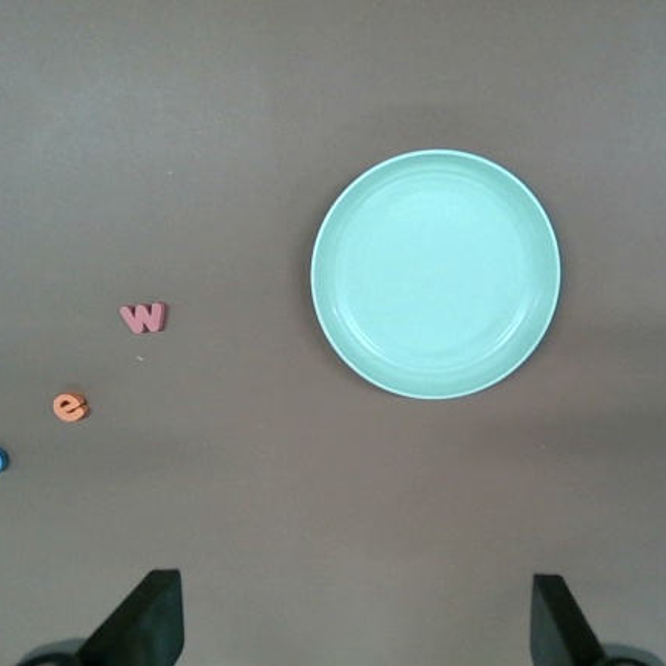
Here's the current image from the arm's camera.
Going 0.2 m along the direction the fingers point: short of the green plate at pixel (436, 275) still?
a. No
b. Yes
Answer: b
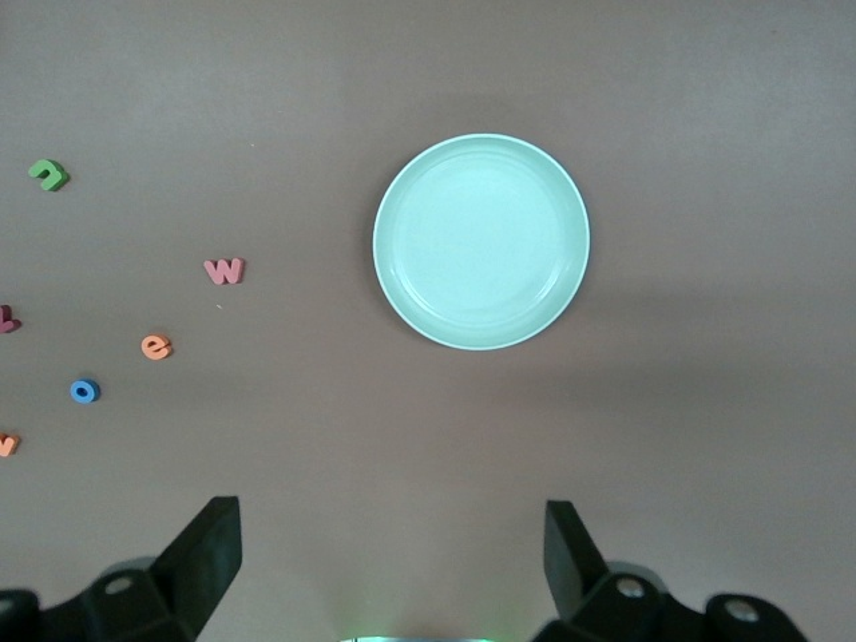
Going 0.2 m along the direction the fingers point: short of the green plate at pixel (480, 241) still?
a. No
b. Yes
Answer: b
